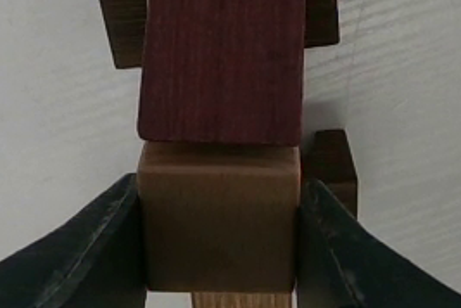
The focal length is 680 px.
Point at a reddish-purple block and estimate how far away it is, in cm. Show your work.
Location: (227, 0)
Edge pixels: (145, 38), (302, 44)
Span in pixels = sqrt((302 - 145)**2 + (44 - 38)**2) = 157 px
Physical span ~ 2.9 cm
Depth = focal length * physical span / span in pixels = 680 * 2.9 / 157 = 12.6 cm
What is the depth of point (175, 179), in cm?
12.4
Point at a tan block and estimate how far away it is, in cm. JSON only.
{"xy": [218, 206], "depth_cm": 12.7}
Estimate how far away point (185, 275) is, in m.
0.134
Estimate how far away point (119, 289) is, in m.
0.113
